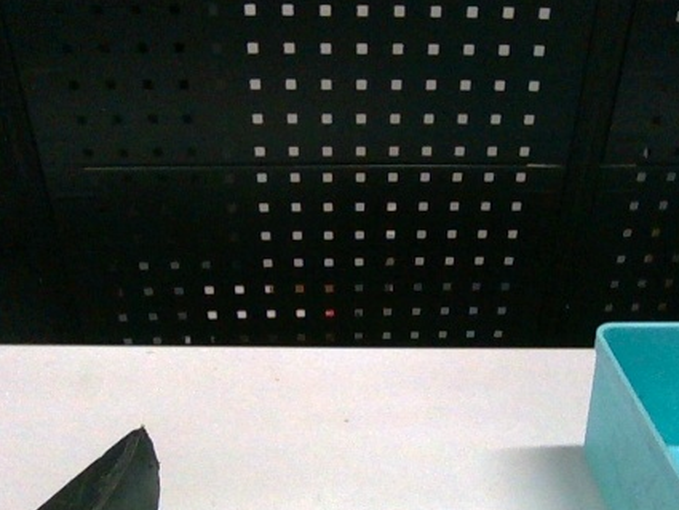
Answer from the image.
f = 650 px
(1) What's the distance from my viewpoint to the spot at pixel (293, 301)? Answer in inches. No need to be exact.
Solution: 33
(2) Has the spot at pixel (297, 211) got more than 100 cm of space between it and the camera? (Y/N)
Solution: N
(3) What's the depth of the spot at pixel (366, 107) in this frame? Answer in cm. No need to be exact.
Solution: 72
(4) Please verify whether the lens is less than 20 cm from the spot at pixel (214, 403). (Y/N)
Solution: N
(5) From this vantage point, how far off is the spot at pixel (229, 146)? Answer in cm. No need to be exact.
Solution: 74
